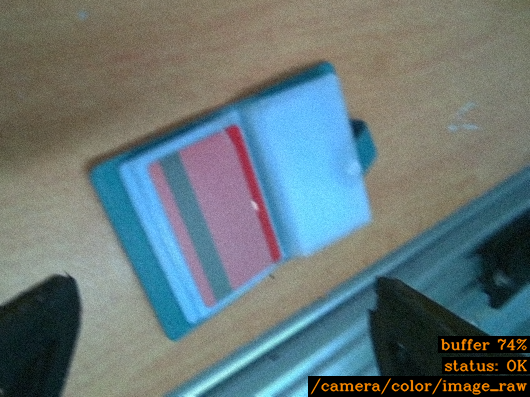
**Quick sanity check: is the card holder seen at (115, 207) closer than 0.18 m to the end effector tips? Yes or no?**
yes

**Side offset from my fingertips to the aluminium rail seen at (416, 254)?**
right 0.157 m

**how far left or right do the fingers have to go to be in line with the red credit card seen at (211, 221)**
left 0.008 m

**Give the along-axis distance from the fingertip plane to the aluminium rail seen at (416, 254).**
0.175 m

